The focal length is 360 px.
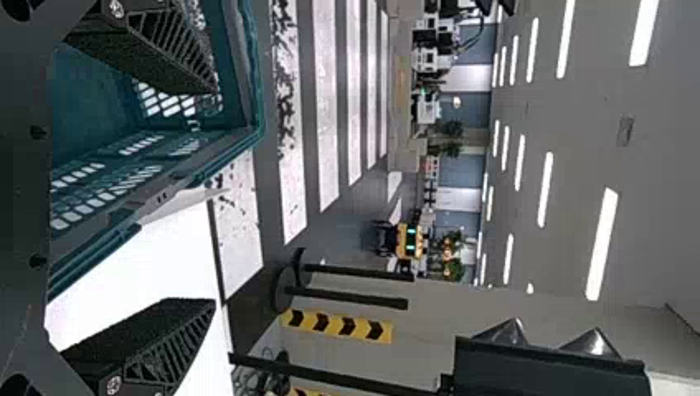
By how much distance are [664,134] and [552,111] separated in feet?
10.710

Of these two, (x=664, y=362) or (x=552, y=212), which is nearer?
(x=664, y=362)

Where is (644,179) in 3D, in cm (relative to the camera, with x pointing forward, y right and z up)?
(298.2, 247.6, 14.7)

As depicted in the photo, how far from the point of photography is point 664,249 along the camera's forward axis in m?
2.659

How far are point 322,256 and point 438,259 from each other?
7609 mm

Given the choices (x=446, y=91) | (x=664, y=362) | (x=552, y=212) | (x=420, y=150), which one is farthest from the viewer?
(x=446, y=91)

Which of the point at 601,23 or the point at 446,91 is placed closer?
the point at 601,23

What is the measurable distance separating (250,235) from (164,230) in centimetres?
168.5

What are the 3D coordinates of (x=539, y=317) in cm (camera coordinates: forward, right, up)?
(250.3, 132.9, -85.5)

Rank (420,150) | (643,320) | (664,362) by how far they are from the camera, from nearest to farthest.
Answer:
(664,362) < (643,320) < (420,150)

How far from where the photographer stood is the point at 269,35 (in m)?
2.149

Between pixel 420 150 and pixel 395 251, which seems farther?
pixel 420 150

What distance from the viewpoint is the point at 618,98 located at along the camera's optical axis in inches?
138.96

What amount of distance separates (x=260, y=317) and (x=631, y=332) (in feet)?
7.910

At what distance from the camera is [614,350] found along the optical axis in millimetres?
1532

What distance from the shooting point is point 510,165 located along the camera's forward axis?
890.5cm

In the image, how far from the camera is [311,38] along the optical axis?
9.036 feet

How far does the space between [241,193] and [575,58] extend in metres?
5.012

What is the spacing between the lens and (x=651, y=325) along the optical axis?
2373 mm

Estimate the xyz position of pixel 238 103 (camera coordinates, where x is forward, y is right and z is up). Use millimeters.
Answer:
(347, -108, 91)

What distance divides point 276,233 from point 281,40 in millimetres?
1267

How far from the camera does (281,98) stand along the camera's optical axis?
7.738 feet

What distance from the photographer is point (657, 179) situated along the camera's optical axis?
109.98 inches
